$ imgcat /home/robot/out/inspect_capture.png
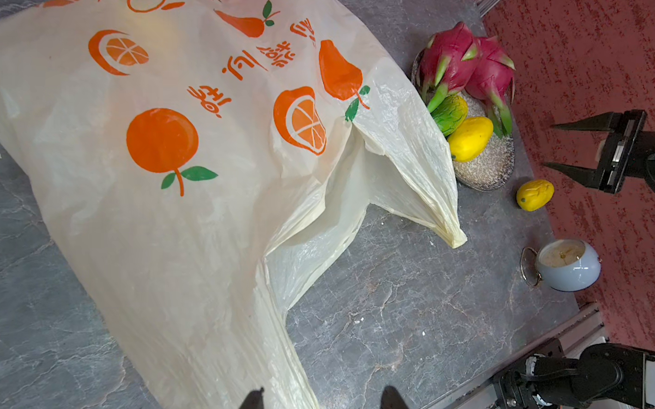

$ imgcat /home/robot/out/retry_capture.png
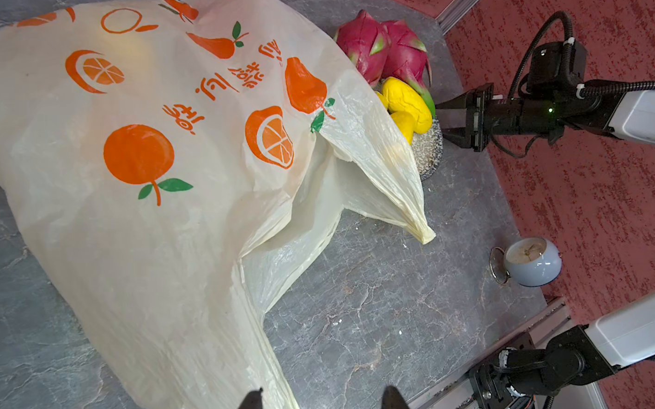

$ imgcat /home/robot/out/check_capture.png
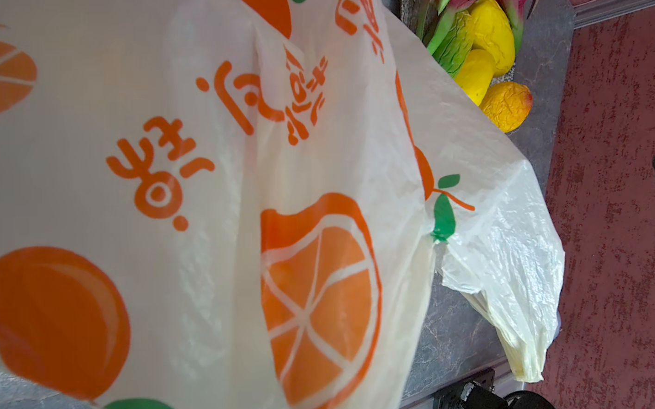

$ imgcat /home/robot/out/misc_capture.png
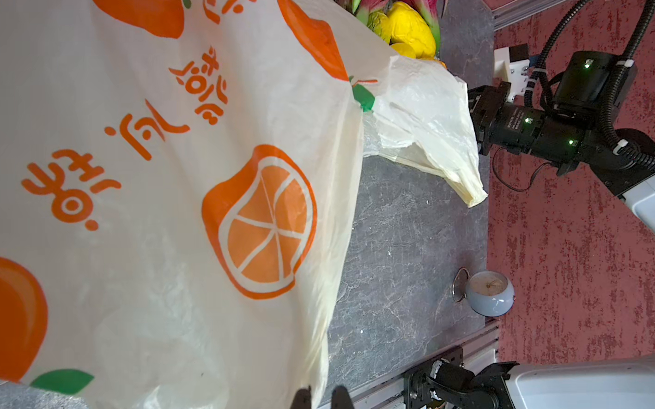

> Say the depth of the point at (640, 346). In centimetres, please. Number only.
60.7
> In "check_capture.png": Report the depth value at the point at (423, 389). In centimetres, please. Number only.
49.0
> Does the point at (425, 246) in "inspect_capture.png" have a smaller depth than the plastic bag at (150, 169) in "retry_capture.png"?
no
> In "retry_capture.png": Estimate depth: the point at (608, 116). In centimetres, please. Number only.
42.4
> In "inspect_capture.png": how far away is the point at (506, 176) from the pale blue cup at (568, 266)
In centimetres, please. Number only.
18.0
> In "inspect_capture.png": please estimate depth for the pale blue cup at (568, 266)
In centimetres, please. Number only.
51.6
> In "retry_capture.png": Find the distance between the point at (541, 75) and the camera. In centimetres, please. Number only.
49.2
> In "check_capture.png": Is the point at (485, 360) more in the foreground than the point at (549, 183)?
yes
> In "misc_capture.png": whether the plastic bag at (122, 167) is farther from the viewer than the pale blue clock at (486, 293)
no
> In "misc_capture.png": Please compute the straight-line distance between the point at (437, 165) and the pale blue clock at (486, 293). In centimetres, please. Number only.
47.7
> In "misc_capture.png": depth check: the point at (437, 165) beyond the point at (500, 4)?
no
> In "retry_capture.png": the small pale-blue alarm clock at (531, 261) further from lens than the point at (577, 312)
no
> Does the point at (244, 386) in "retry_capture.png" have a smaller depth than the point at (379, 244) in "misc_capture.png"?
yes
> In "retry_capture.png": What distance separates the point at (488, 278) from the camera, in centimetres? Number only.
58.2
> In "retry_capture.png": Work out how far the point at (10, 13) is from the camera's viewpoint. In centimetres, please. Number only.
30.0
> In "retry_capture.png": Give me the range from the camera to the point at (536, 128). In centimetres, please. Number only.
50.6
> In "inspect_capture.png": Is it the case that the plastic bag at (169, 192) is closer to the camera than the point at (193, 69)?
yes
